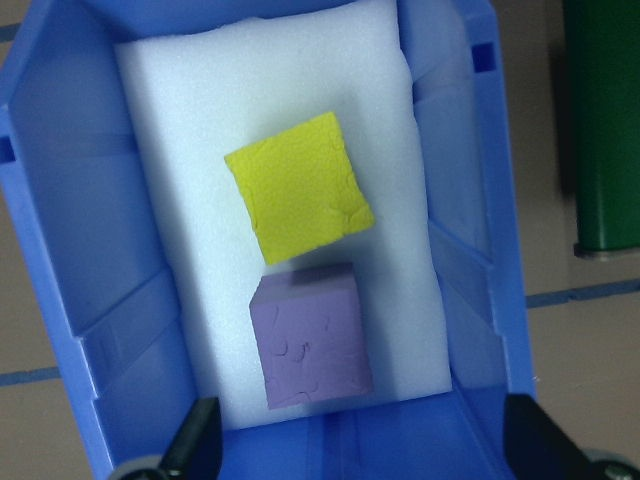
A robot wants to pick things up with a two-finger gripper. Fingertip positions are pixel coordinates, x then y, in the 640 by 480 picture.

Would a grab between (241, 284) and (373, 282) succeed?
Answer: Yes

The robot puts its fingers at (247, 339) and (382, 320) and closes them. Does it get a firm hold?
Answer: Yes

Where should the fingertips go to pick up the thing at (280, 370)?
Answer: [[248, 338], [381, 318]]

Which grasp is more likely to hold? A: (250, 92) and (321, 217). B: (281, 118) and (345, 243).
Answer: B

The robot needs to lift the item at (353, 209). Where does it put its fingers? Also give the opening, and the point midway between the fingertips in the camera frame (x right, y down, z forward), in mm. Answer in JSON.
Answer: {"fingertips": [[238, 212], [369, 160]], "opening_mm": 78, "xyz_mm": [-12, -30, 255]}

